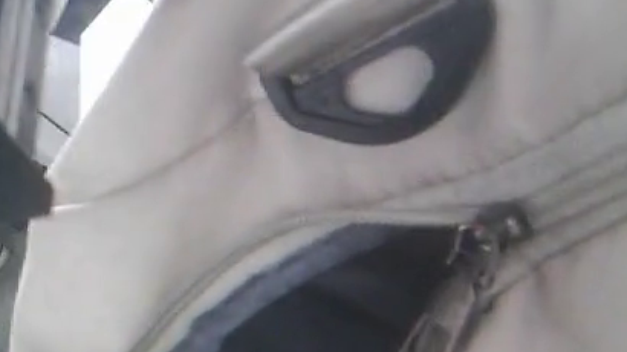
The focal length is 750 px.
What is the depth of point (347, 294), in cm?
16.5
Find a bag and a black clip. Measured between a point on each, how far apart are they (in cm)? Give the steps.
Bag: pixel (383, 178), depth ~ 16.1 cm
Black clip: pixel (453, 32), depth ~ 14.4 cm
Offset in the image plane ~ 2.8 cm
Depth offset = 16.1 - 14.4 = 1.7 cm
Total distance = sqrt(offset in the image plane**2 + depth offset**2) = sqrt(2.8**2 + 1.7**2) = 3.3 cm
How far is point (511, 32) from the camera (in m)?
0.140
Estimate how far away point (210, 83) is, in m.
0.167
